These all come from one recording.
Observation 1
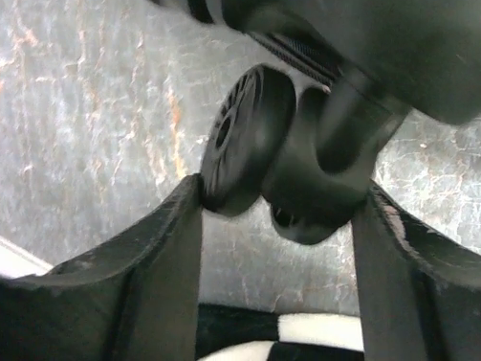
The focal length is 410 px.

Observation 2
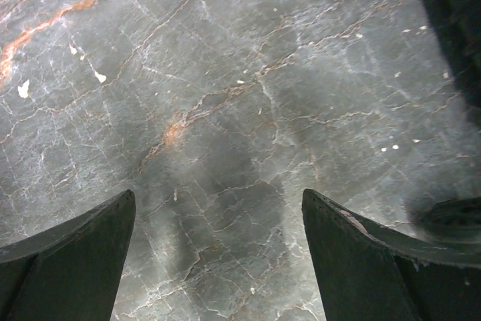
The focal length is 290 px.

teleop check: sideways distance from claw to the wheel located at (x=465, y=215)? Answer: right 12.8 cm
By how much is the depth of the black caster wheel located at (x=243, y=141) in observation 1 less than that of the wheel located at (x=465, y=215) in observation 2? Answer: 3.2 cm
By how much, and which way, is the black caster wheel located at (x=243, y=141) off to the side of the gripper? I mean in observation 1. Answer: left 1.0 cm
